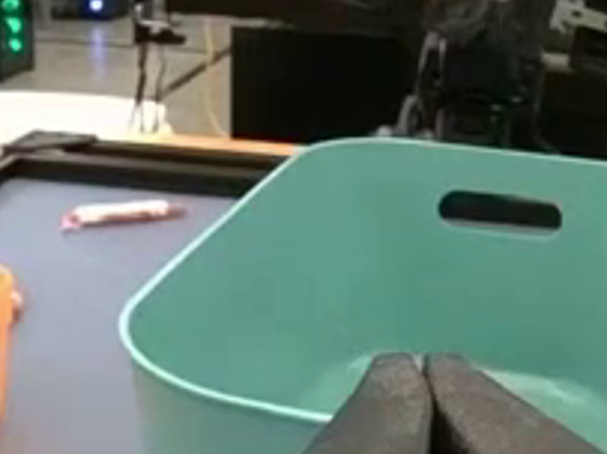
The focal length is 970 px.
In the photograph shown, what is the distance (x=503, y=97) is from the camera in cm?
71.7

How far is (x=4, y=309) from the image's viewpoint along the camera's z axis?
43.1cm

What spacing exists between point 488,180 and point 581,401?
11.7 centimetres

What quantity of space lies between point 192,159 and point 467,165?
1.308 ft

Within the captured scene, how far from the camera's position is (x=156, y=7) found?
123.6 cm

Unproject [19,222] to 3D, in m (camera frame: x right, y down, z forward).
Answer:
(-0.202, -0.003, 0.699)

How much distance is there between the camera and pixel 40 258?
0.639m

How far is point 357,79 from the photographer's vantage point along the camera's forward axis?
132.6cm

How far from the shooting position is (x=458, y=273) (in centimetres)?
48.8

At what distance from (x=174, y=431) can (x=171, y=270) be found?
64 millimetres

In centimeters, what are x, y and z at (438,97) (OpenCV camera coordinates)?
(9.9, -9.5, 70.9)

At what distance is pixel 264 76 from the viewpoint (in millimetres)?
1457

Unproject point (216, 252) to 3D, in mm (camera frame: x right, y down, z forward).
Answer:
(-30, 9, 340)

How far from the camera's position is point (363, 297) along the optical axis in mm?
495

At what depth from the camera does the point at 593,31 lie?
571 millimetres
